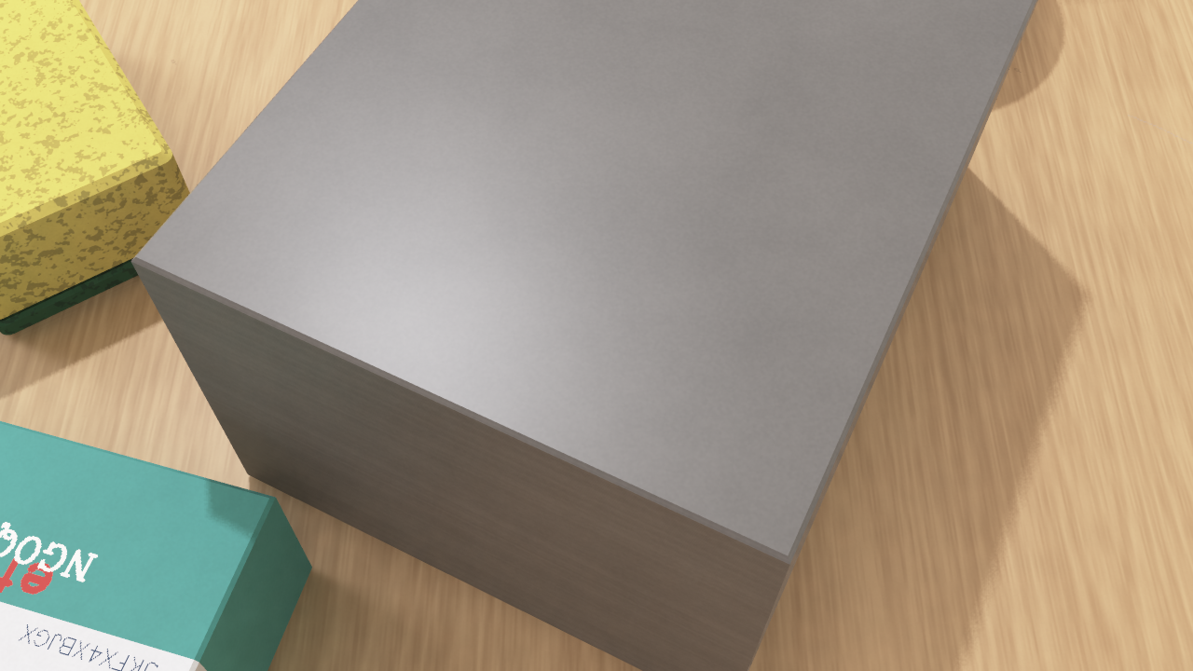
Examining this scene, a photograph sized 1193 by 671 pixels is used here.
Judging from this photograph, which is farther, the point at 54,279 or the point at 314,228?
the point at 54,279

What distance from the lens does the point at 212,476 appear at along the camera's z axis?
284mm

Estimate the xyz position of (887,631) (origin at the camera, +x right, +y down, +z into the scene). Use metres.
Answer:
(0.064, 0.065, 0.266)

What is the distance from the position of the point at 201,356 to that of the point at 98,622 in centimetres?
5.3

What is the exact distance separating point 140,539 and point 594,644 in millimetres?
96

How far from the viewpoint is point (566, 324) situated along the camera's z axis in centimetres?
20.3

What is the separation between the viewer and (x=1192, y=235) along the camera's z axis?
325 millimetres

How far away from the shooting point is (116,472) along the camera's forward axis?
24.0cm

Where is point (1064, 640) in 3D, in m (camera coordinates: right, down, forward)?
(0.103, 0.067, 0.265)

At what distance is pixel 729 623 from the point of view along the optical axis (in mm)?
213

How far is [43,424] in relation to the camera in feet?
0.953

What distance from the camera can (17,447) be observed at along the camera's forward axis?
0.797 ft

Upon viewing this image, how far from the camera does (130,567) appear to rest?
230mm

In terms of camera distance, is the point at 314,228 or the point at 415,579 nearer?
the point at 314,228

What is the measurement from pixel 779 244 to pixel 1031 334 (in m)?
0.125

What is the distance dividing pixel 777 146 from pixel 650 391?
2.29 inches

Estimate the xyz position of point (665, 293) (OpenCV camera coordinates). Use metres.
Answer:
(0.012, -0.007, 0.206)

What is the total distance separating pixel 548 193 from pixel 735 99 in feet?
0.139

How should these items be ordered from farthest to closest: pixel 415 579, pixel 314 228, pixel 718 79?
pixel 415 579
pixel 718 79
pixel 314 228

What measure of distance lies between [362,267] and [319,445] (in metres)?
0.049

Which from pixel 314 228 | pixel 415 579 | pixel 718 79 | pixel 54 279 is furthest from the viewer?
pixel 54 279

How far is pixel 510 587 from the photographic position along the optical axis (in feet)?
0.842

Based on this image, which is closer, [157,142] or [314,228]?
[314,228]
